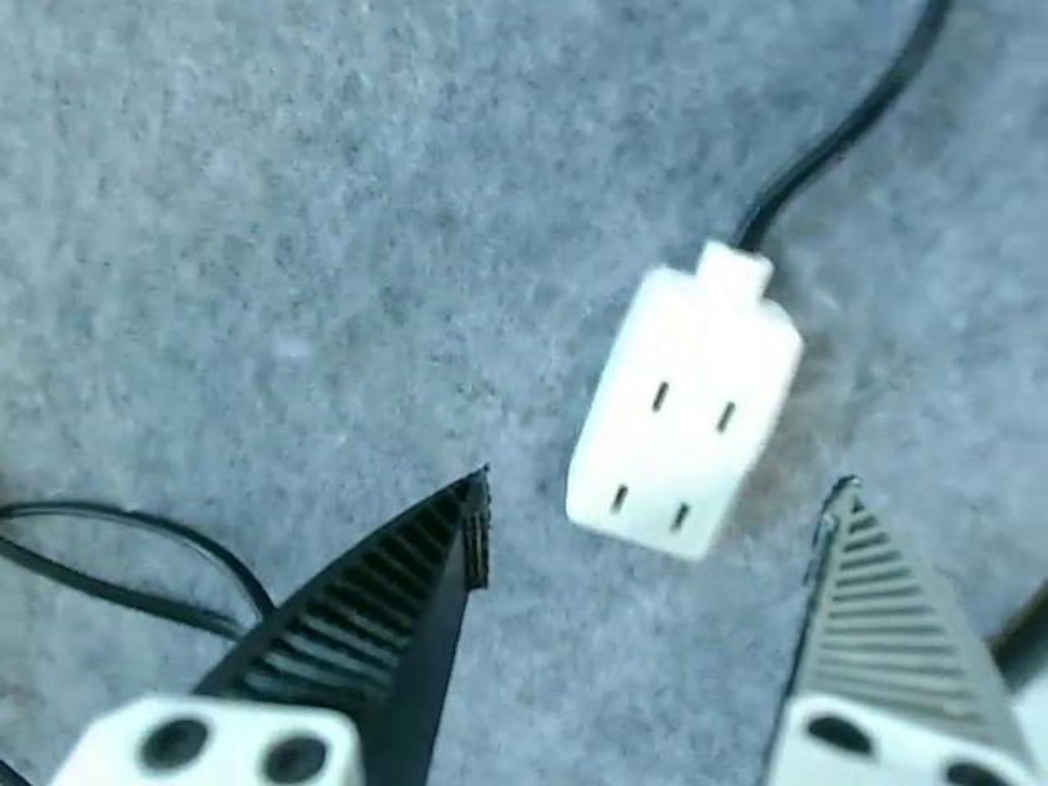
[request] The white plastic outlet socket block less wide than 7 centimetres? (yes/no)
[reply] Yes.
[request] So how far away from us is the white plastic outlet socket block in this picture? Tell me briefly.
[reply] It's about 12.7 centimetres away.
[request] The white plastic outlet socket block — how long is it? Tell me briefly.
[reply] Around 5.5 centimetres, longest side.
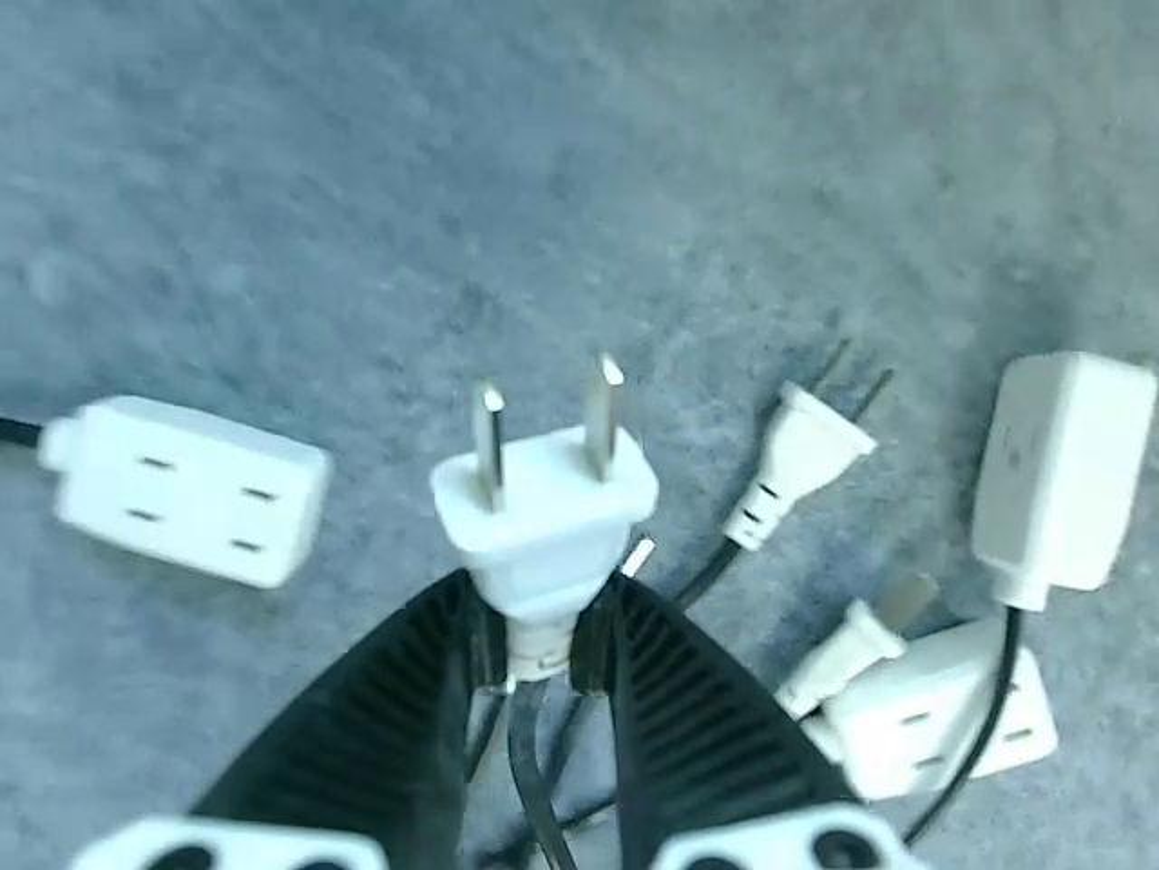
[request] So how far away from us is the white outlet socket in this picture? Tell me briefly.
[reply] It's about 17.0 centimetres away.
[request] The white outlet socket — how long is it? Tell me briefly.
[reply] Around 5.8 centimetres, longest side.
